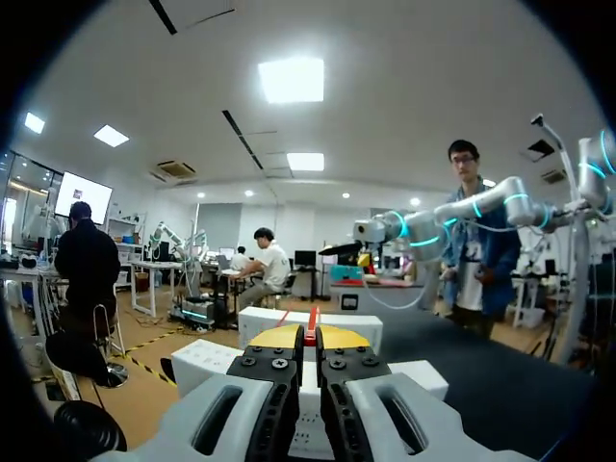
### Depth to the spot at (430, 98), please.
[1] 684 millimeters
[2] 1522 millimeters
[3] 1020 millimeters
[2]

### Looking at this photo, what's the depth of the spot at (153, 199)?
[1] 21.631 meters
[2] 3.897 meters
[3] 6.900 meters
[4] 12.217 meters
[2]

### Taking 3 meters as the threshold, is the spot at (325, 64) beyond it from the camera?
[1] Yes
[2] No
[2]

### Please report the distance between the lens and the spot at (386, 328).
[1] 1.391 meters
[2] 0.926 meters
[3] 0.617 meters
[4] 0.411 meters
[3]

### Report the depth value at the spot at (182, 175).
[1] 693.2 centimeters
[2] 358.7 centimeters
[2]

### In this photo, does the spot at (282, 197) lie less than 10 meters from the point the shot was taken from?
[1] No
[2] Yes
[2]

